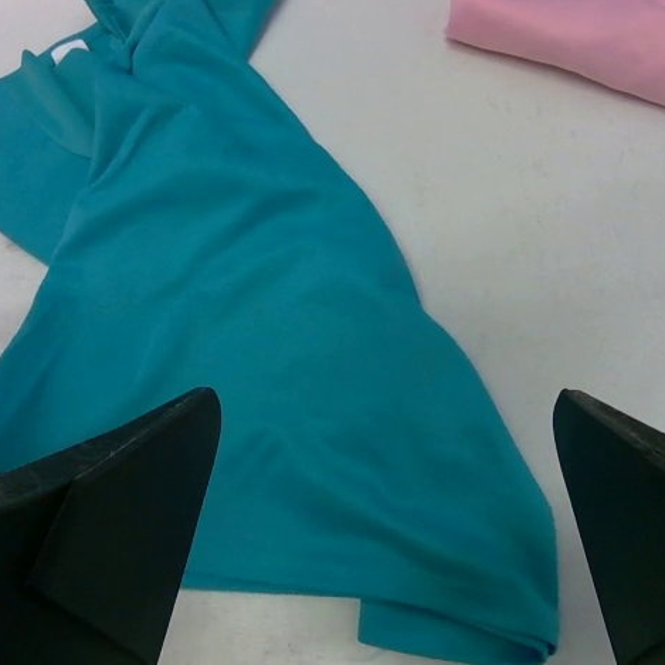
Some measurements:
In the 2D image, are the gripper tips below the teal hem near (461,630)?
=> no
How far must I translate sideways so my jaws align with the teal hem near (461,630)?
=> right: 4.1 centimetres
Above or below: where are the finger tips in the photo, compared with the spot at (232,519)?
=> above
